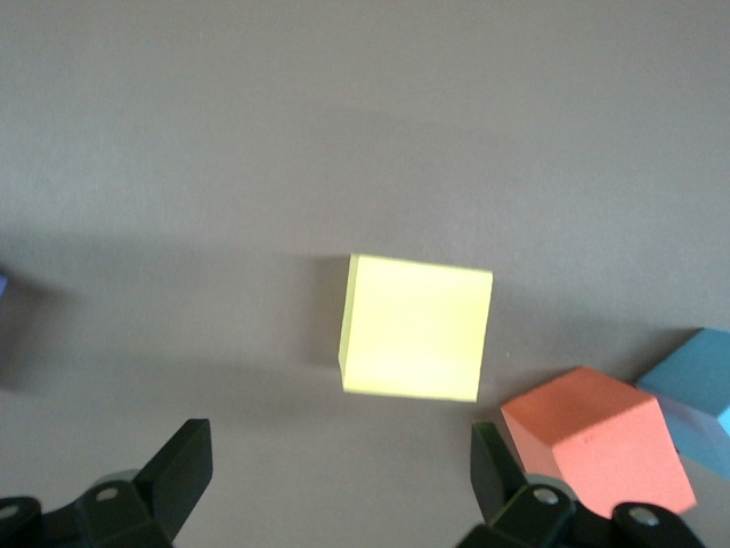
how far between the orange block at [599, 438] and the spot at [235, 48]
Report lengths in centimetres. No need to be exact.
approximately 27 cm
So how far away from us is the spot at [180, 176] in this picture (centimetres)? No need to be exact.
approximately 24 cm
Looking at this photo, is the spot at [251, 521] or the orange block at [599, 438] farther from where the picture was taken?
the spot at [251, 521]
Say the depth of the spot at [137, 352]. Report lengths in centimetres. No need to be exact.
approximately 24 cm
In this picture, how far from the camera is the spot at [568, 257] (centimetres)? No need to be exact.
approximately 27 cm
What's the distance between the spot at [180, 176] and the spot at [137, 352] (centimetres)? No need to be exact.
approximately 10 cm
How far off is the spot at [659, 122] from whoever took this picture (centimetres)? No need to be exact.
approximately 27 cm
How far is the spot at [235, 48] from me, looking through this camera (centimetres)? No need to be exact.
approximately 24 cm
